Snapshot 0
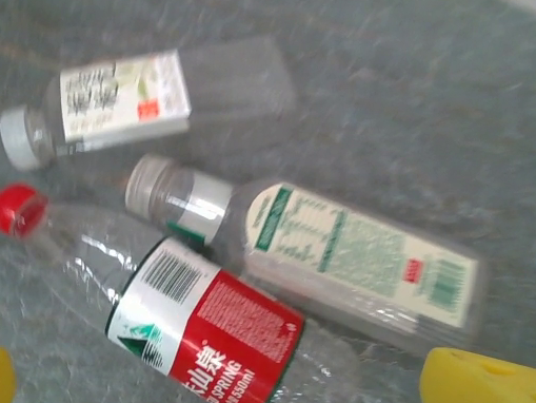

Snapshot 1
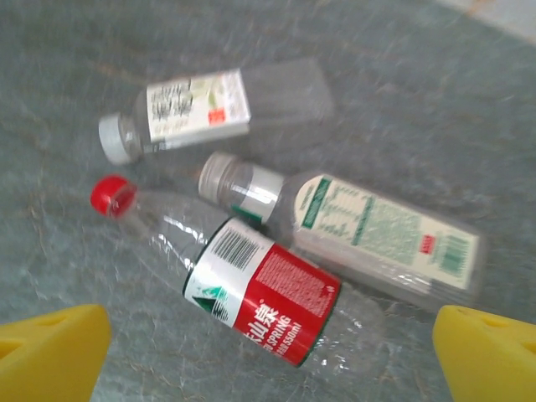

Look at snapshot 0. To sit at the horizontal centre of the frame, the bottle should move left.
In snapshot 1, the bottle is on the right.
